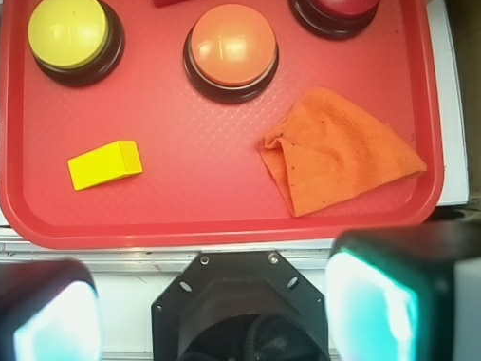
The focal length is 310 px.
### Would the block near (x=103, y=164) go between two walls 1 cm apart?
No

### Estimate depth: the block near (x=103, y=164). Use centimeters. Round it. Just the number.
27

